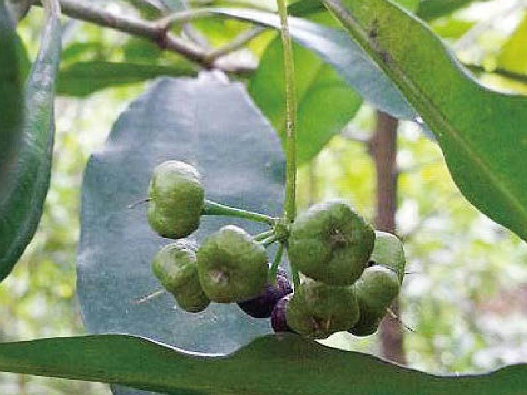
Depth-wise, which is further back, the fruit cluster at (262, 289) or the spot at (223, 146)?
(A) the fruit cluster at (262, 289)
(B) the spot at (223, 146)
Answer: B
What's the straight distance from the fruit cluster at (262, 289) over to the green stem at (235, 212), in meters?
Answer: 0.012 m.
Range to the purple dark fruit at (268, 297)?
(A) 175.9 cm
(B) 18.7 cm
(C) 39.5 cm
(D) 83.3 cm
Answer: B
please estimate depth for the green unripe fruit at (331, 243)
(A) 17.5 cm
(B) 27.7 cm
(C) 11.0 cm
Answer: A
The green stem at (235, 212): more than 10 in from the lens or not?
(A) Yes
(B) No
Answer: B
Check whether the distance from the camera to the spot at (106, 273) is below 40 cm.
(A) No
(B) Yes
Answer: B
